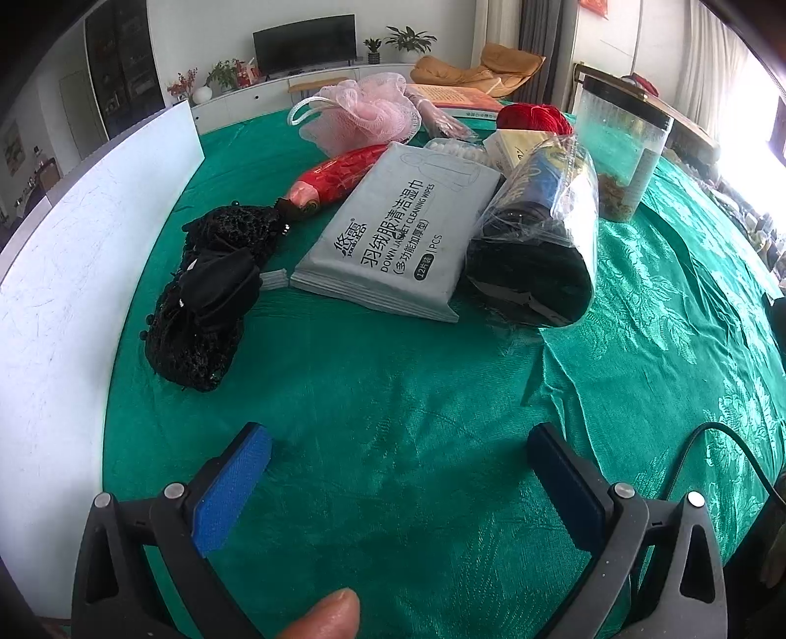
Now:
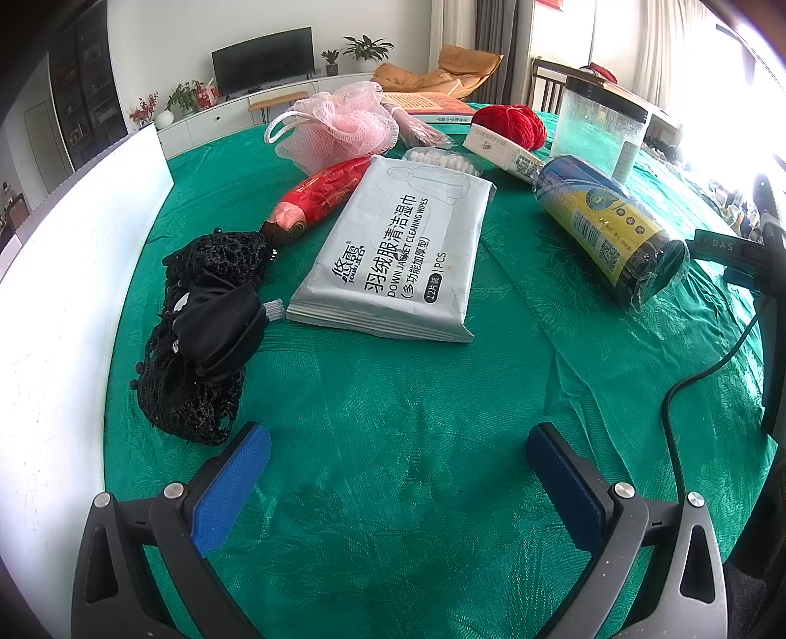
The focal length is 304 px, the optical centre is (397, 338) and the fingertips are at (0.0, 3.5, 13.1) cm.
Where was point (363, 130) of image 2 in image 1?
[382, 118]
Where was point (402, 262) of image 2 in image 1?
[399, 241]
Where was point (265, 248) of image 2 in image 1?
[276, 222]
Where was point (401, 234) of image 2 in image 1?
[403, 215]
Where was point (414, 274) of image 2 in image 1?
[408, 253]
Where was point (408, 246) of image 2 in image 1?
[407, 226]
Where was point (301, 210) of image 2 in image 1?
[316, 189]
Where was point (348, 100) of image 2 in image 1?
[372, 89]
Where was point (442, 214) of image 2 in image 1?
[445, 199]
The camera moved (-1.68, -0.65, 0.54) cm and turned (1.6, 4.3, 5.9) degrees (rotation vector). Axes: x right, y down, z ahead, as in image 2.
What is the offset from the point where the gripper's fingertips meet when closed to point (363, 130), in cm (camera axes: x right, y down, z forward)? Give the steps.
In image 1: (382, 118)
Lens distortion: too large to triangulate
Estimated depth ≈ 17.5 cm
Right of the camera ≈ -2.4 cm
Down from the camera ≈ -14.6 cm
Offset = (right, down, depth) - fingertips = (-2.4, -14.6, 17.5) - (0.0, 3.5, 13.1) = (-2.4, -18.1, 4.4) cm
Would the fingertips close on that exact spot? no
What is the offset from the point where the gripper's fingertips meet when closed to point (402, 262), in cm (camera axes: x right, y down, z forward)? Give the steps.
In image 1: (399, 241)
Lens distortion: small
With the camera's turn undone = (399, 241) rotated by (-1.6, -4.3, -5.9) degrees = (367, 251)
Parallax in x = 367 - 402 = -35 px
Pixels from centre = 367 - 397 = -30 px
Depth = (focal length · move right - pixels from centre · move ahead) / parallax = (304 · (-1.68) - (-30) · 0.54) / (-35) = (-510.72 - (-16.2)) / (-35) = -494.52 / (-35) = 14.1 cm
Right of the camera = (x - centre x) · depth / focal length = (402 - 397) · 14.1 / 304 = 0.2 cm
Down from the camera = (y - centre y) · depth / focal length = (262 - 338) · 14.1 / 304 = -3.5 cm
Offset = (right, down, depth) - fingertips = (0.2, -3.5, 14.1) - (0.0, 3.5, 13.1) = (0.2, -7.0, 1.0) cm
Would the fingertips close on that exact spot? no
